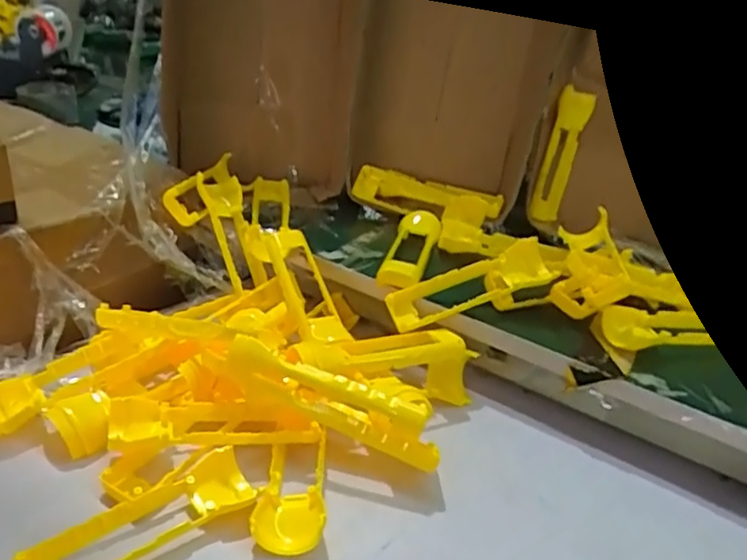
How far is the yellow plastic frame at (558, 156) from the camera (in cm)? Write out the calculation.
Edge pixels: (581, 90), (536, 223)
Actual size ≈ 17.6 cm
Size in the image = √((581 − 536)² + (223 − 90)²) = 140 px
Focal length ≈ 630 px
Distance = focal length × actual size ÷ size in the image = 630 × 17.6 ÷ 140 = 79.2 cm
